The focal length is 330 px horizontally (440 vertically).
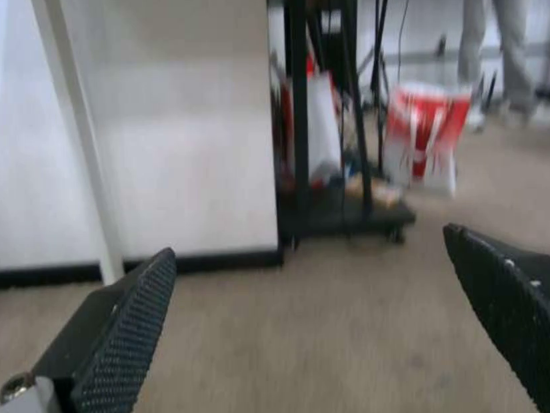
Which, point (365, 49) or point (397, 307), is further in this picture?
point (365, 49)

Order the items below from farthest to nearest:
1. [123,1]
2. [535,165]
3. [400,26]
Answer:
1. [400,26]
2. [535,165]
3. [123,1]

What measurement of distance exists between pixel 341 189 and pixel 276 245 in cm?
35.3

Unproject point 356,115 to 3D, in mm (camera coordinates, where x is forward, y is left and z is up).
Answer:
(948, -238, 196)

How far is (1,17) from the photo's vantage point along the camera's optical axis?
743 mm

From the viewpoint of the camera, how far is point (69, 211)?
2.861ft

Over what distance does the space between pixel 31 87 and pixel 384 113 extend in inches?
51.00

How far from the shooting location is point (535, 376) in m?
0.08

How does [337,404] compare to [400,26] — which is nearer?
[337,404]

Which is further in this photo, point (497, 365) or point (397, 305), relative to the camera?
point (397, 305)

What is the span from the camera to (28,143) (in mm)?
820

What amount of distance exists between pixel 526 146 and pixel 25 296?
2294 mm

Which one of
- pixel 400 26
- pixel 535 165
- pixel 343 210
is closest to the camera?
pixel 343 210

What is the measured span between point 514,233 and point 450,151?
32.1cm

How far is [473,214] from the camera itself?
1.14 metres

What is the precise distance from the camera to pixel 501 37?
211.2cm

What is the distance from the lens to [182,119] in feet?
2.66

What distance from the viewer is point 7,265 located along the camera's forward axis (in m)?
0.91

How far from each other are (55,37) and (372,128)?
1622 millimetres

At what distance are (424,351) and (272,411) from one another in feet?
1.06

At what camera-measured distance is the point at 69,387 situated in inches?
2.58

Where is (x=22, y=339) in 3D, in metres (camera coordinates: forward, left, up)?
(0.761, 0.594, -0.235)

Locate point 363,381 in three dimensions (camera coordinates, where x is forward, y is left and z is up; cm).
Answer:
(59.9, -16.6, -24.7)
